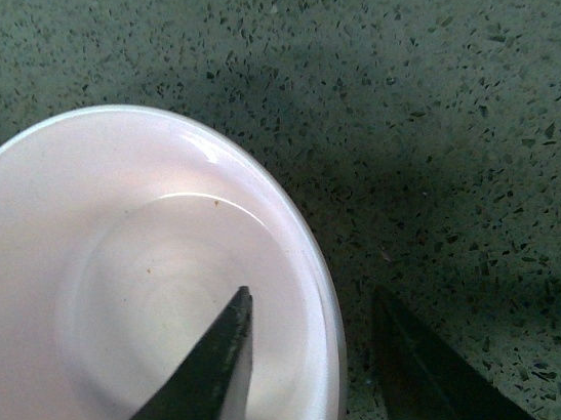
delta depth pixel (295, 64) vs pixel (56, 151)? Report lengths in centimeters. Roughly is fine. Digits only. 3
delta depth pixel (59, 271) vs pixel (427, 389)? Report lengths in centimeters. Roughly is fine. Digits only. 7
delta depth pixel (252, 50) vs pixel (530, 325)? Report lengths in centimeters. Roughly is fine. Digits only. 3
